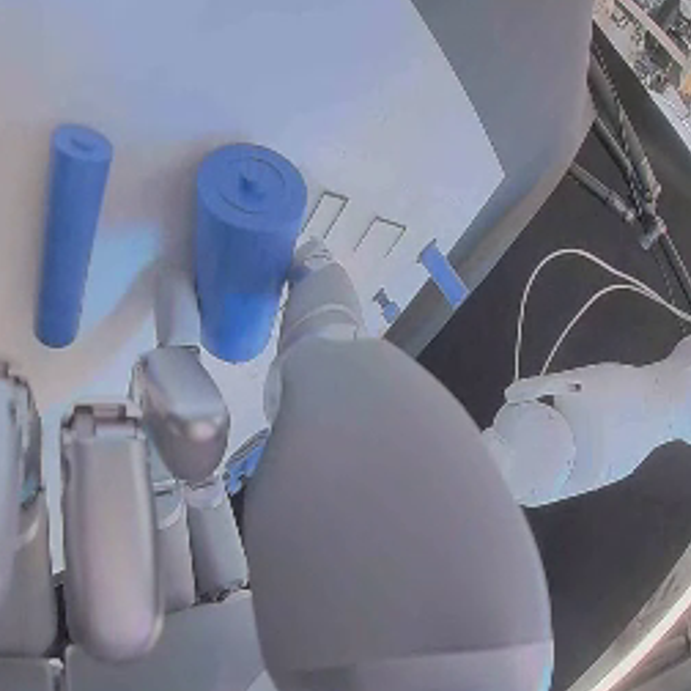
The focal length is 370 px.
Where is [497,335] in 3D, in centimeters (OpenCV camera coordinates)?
(32.3, -1.9, 76.8)

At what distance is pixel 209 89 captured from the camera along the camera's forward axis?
0.282 feet

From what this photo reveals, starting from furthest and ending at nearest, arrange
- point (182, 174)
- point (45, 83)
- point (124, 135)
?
point (182, 174), point (124, 135), point (45, 83)

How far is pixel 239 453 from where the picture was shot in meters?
0.340

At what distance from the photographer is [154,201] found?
9.6 centimetres

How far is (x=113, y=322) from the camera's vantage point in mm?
114

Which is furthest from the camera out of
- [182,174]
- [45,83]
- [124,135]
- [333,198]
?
[333,198]

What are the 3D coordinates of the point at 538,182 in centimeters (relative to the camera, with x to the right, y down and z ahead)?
(29.2, -19.1, 50.7)

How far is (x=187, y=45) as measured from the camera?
0.240ft

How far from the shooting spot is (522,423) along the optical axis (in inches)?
14.48

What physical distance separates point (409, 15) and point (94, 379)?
0.548ft

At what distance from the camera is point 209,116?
0.092m

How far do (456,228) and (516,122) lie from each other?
94 mm

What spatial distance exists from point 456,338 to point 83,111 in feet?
2.616

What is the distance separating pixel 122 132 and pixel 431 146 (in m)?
0.169

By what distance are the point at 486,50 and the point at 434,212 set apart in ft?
0.347

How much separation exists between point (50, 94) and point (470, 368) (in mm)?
821

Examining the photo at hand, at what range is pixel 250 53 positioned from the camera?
8.8 centimetres

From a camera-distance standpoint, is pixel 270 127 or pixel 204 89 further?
pixel 270 127

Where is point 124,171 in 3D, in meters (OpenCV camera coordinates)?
(-0.056, -0.038, 0.082)

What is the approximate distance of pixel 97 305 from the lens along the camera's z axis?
10.3 cm

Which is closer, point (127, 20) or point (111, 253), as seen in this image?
point (127, 20)

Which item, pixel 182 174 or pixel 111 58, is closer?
pixel 111 58
